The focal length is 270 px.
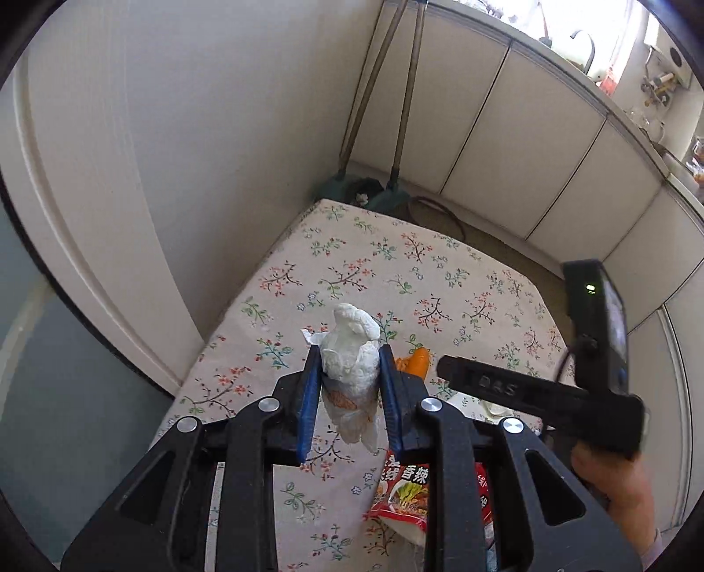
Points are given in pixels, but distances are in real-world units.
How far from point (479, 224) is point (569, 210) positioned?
39.3 cm

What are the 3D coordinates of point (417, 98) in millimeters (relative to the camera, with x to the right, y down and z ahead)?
(213, -609, 703)

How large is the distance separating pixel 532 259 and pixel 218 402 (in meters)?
1.234

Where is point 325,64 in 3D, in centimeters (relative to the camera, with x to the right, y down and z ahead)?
(-6.1, -51.6, 47.0)

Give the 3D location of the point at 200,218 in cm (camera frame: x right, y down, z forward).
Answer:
(-23.6, -10.9, 36.8)

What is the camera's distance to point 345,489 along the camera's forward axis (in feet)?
0.695

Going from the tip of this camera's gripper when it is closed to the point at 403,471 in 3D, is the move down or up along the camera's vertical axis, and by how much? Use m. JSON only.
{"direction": "down", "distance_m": 0.131}

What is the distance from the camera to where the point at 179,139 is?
0.250m

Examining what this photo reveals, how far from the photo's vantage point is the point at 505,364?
33.7 centimetres

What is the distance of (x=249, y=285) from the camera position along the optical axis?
0.332 meters

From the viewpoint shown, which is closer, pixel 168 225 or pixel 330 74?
pixel 168 225

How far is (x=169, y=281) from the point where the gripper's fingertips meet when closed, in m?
0.174

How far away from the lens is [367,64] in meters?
0.662

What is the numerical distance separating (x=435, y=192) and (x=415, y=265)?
67.4 centimetres

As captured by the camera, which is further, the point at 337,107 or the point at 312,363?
the point at 337,107

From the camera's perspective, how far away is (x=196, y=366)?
252 mm

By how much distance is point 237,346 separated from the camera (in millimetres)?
272

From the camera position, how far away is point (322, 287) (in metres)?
0.348

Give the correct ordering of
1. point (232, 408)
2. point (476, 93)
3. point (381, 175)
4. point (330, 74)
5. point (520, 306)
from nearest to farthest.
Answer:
point (232, 408) < point (520, 306) < point (330, 74) < point (476, 93) < point (381, 175)

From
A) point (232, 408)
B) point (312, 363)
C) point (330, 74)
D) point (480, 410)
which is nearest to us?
point (312, 363)

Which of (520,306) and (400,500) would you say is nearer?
(400,500)

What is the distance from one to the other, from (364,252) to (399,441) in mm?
344

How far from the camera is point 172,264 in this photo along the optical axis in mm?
340

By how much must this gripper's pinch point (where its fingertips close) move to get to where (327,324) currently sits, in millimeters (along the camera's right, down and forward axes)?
(-29, 9, 187)

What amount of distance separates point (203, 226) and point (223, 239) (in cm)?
7.6

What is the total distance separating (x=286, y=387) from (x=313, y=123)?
2.225ft

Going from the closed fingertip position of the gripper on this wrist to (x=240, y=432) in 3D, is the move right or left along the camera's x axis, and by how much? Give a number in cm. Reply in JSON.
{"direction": "left", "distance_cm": 3.1}
